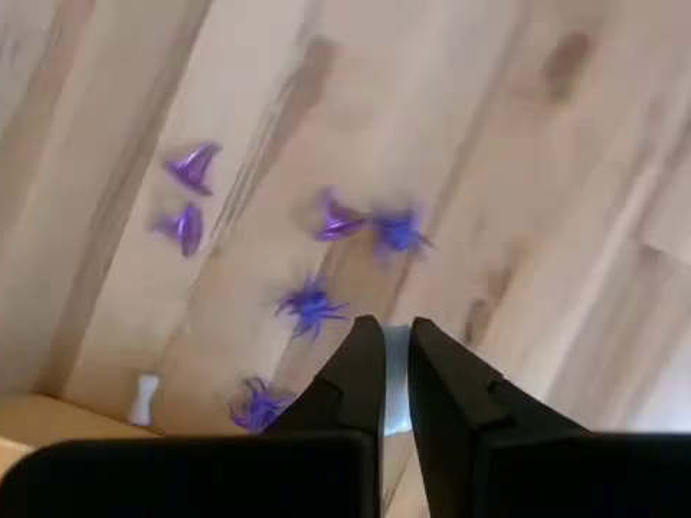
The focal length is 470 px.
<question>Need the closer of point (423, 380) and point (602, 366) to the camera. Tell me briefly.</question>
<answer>Point (423, 380) is nearer.</answer>
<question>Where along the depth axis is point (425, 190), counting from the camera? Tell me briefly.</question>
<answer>Roughly 21.5 centimetres from the viewpoint.</answer>
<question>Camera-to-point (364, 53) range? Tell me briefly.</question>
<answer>I'd estimate 20.5 centimetres.</answer>
